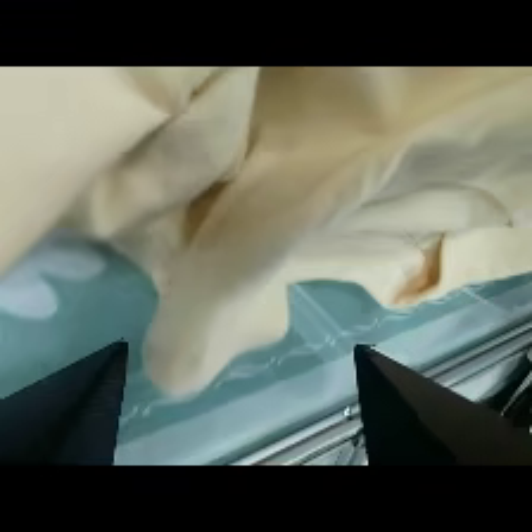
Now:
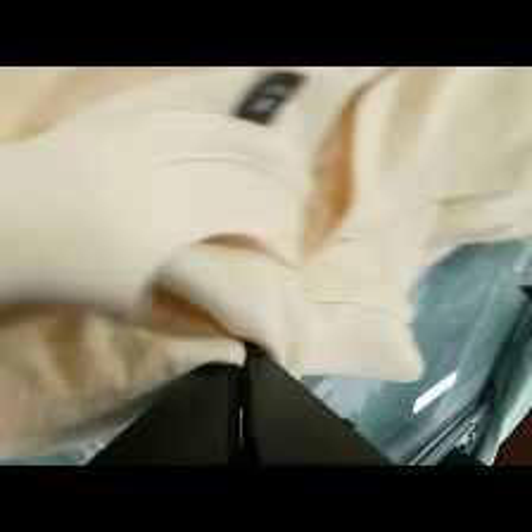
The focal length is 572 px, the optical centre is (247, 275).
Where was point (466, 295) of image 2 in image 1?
out of view
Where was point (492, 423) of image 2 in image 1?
out of view
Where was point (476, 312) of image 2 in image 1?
out of view
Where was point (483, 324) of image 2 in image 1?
out of view
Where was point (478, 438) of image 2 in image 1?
out of view
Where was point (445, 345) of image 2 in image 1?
out of view
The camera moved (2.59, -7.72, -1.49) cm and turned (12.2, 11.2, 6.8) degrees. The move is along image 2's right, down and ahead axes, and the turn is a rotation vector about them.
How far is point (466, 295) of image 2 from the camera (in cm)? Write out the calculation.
Same point in image 1: out of view, so can't triangulate
Depth by eye ≈ 43.3 cm
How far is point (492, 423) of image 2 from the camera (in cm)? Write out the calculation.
Same point in image 1: out of view, so can't triangulate
Depth by eye ≈ 65.5 cm
